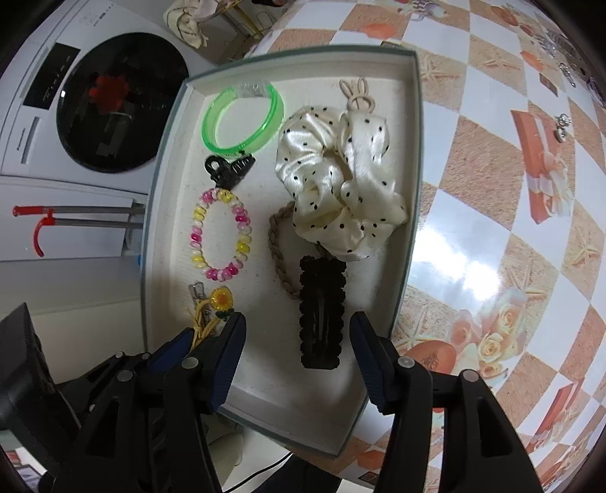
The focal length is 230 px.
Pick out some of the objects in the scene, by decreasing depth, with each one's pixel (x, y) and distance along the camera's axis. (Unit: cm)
- yellow flower hair clip: [221, 299], 18.3 cm
- white shallow box: [271, 393], 17.6 cm
- beaded bracelet: [211, 195], 17.3 cm
- black hair clip: [226, 175], 16.1 cm
- brown braided hair tie: [285, 212], 15.8 cm
- green bangle: [271, 123], 15.5 cm
- black hair clip: [322, 281], 14.1 cm
- beige bunny hair clip: [353, 94], 13.9 cm
- white polka dot scrunchie: [329, 159], 13.0 cm

